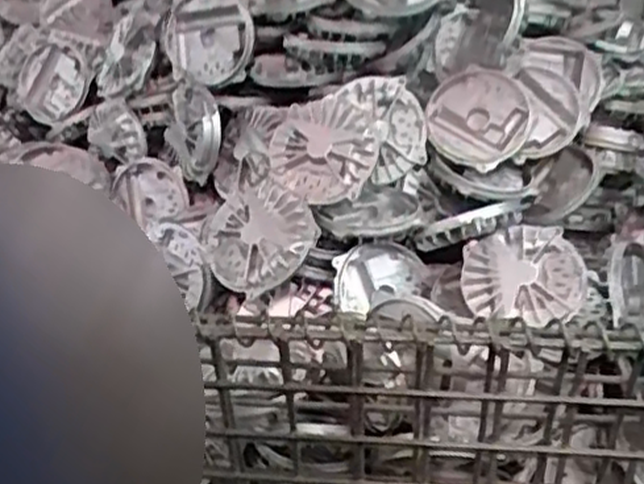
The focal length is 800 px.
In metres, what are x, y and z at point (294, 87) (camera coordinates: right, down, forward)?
(-0.032, -0.180, 0.940)

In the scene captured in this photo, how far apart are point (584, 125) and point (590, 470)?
37.7cm

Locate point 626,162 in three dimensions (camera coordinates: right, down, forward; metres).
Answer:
(0.334, -0.087, 0.881)

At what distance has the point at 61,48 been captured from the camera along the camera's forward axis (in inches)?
48.38

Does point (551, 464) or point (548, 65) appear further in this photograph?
point (548, 65)

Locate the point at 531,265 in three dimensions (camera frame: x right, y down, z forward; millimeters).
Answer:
(188, 21, 720)

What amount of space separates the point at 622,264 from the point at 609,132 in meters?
0.204

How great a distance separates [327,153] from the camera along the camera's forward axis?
0.823 metres

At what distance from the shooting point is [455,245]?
0.774 metres

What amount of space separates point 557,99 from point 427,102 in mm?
146

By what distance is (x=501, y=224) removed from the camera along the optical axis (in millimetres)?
750

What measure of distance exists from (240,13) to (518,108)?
345 mm

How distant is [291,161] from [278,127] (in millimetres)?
54

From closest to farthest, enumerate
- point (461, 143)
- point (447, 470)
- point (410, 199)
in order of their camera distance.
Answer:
point (447, 470) → point (410, 199) → point (461, 143)

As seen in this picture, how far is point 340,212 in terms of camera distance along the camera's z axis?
2.684ft

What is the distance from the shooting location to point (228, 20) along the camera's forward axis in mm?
970

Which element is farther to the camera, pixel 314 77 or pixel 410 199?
pixel 314 77

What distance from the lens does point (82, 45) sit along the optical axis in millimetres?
1214

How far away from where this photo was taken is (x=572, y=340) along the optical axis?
0.532m

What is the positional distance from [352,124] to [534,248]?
22.5cm

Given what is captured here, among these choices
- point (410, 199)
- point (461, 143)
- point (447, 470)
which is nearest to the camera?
point (447, 470)

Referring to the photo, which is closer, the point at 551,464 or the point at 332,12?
the point at 551,464

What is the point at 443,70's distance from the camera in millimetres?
1022
